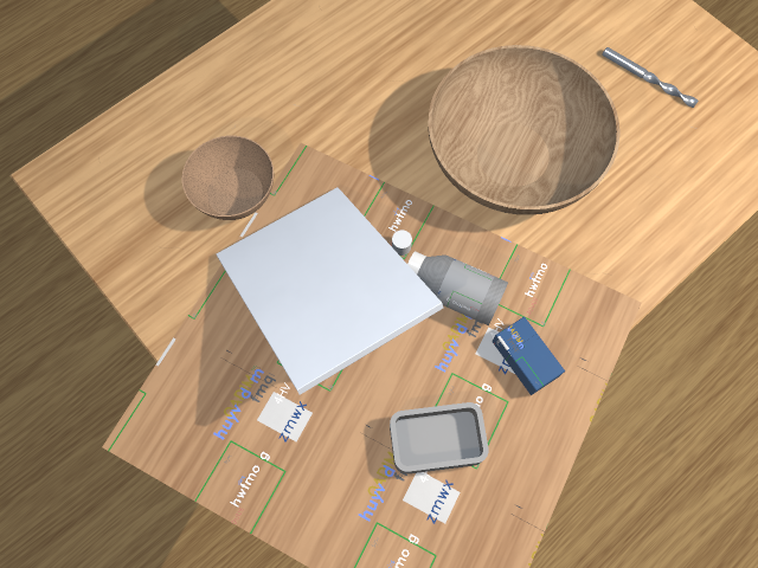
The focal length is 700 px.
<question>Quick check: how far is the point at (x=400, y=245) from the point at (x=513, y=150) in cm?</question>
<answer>18.1</answer>
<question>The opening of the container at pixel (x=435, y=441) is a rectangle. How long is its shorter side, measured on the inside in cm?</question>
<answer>4.7</answer>
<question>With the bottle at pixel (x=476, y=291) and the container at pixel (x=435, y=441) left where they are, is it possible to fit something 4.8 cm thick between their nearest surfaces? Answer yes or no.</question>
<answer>yes</answer>
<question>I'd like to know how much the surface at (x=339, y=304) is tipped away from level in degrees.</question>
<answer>25</answer>
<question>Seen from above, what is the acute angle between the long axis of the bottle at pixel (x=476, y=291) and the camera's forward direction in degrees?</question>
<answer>64</answer>
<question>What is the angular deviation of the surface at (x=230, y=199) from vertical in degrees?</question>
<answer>90</answer>
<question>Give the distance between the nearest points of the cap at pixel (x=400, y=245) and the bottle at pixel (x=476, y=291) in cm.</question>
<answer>1.2</answer>
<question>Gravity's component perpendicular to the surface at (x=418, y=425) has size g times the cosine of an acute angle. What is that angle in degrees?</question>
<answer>0</answer>
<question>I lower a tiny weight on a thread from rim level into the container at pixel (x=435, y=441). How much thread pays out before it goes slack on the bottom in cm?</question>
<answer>2.1</answer>
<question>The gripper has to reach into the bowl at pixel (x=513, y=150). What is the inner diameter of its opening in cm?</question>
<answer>19.4</answer>
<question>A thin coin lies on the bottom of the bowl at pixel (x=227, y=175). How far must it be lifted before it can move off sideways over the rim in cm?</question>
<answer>3.9</answer>
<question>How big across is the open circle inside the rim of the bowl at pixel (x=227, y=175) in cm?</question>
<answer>9.5</answer>
